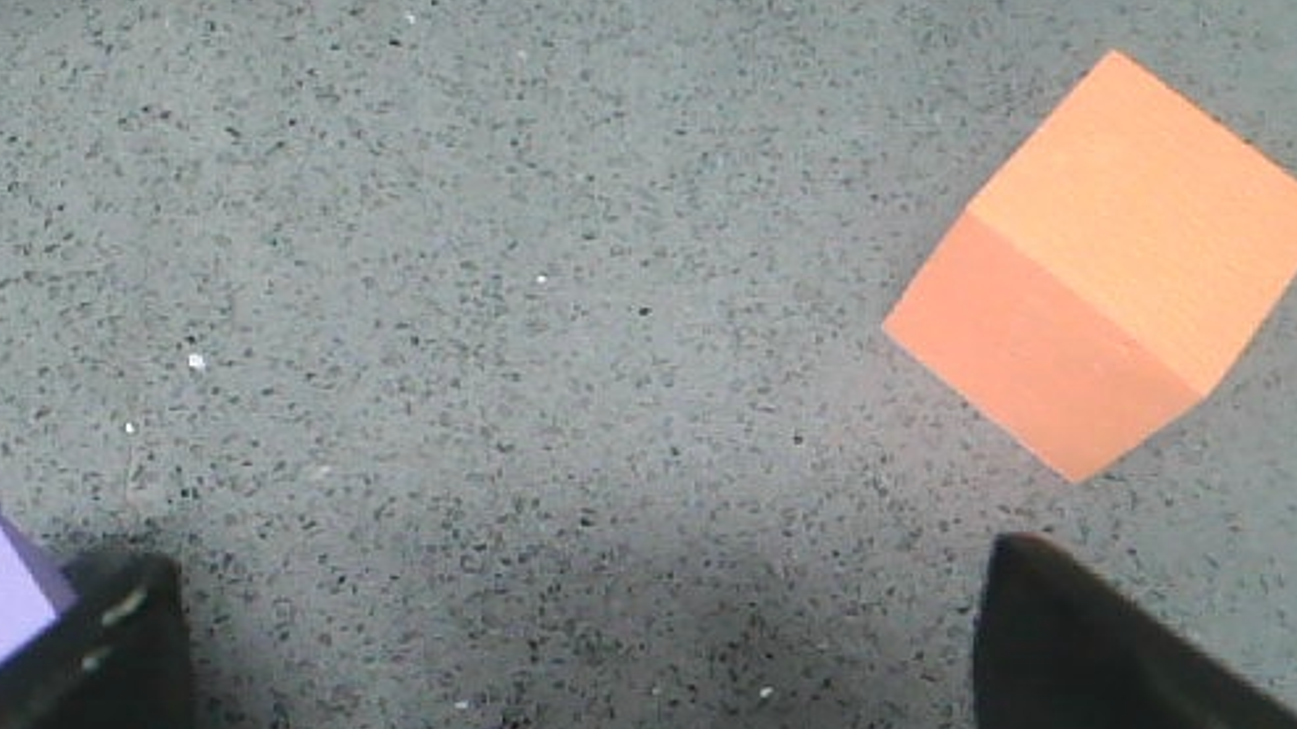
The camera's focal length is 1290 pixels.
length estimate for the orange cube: 83 millimeters
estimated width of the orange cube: 59 millimeters
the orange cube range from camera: 269 millimeters
